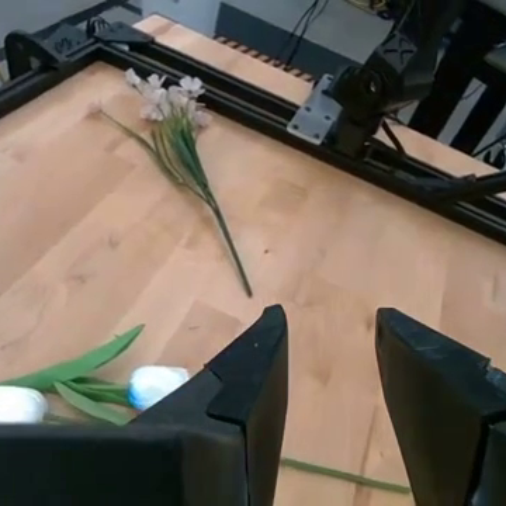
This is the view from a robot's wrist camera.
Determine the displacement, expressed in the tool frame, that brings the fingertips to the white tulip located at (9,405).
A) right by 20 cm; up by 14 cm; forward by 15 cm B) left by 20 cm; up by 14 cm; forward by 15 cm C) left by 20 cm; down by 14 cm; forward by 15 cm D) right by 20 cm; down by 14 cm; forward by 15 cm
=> C
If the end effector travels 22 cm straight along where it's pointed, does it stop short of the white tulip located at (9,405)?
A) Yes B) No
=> B
